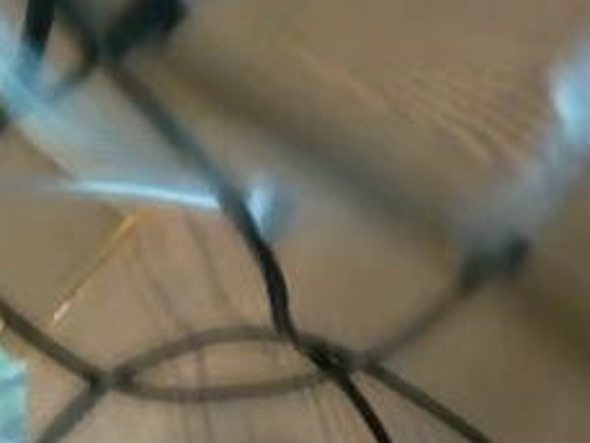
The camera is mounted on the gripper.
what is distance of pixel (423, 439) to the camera 40.8 cm or so.
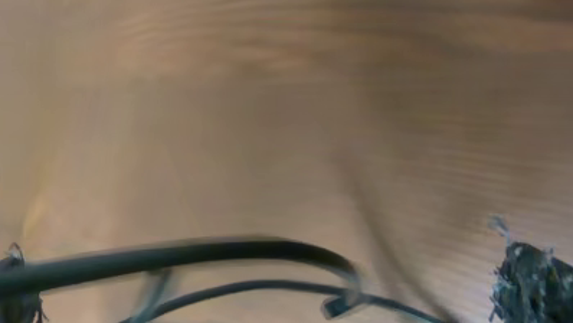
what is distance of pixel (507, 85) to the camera 20.4 cm or so.
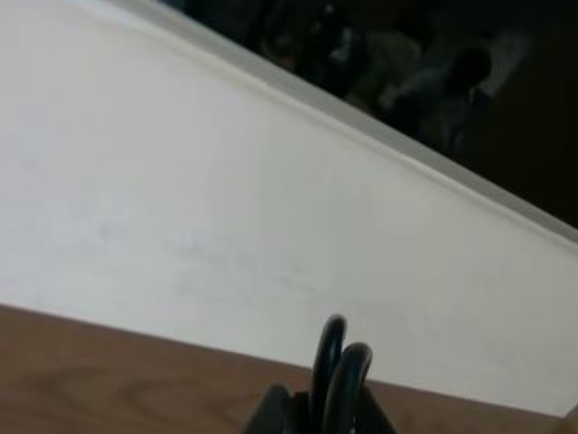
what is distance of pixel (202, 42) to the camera 50.0 cm or so.
